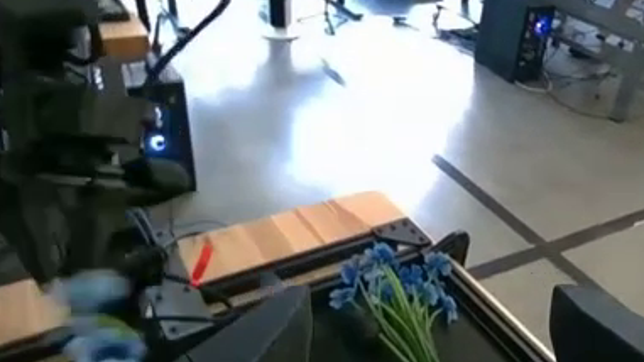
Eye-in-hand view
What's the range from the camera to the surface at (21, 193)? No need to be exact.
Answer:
Approximately 379 millimetres
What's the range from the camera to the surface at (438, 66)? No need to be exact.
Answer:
Approximately 3803 millimetres
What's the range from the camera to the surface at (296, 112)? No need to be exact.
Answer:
Approximately 3101 millimetres
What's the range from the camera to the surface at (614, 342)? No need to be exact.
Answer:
Approximately 75 millimetres
